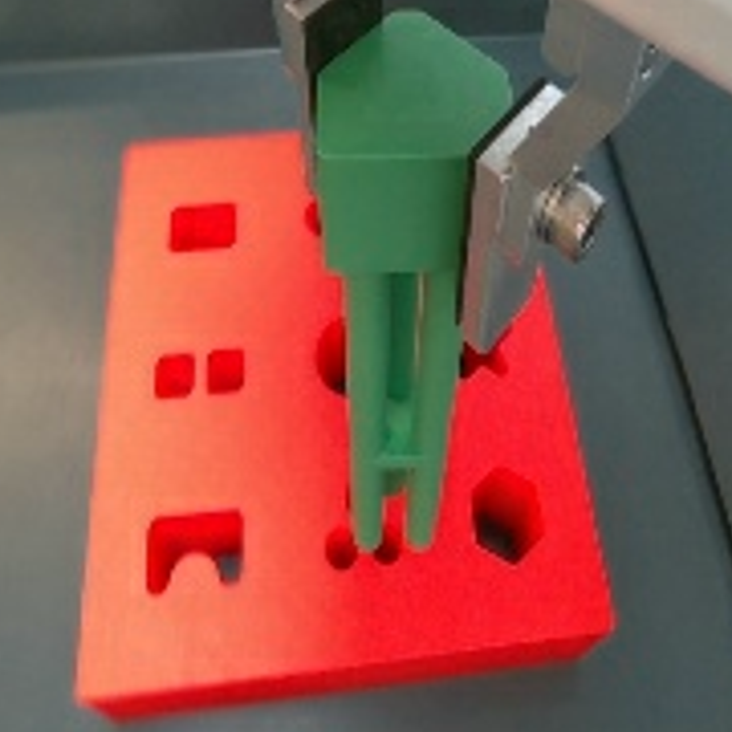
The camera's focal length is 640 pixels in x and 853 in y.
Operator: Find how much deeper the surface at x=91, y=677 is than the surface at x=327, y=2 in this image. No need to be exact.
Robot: Around 5 inches.
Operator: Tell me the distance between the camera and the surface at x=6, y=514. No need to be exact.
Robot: Around 13 inches.
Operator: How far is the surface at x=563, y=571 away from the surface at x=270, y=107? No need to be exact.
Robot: Around 12 inches.
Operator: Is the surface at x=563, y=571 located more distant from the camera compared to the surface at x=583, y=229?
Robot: Yes.
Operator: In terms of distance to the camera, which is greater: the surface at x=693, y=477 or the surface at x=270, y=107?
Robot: The surface at x=270, y=107.
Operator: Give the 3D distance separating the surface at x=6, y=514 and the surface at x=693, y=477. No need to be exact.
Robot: Around 15 inches.
